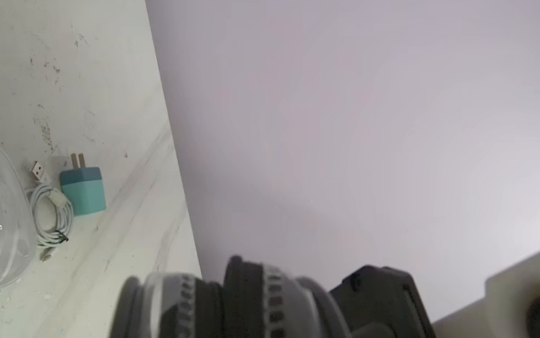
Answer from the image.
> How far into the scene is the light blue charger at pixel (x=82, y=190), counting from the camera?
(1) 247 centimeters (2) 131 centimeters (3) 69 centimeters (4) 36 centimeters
(4)
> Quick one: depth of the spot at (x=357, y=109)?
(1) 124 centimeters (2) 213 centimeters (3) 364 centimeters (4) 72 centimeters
(4)
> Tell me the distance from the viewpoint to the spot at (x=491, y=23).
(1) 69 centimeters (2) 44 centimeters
(1)
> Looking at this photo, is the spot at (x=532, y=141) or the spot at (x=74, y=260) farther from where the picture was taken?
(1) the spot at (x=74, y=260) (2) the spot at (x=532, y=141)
(2)
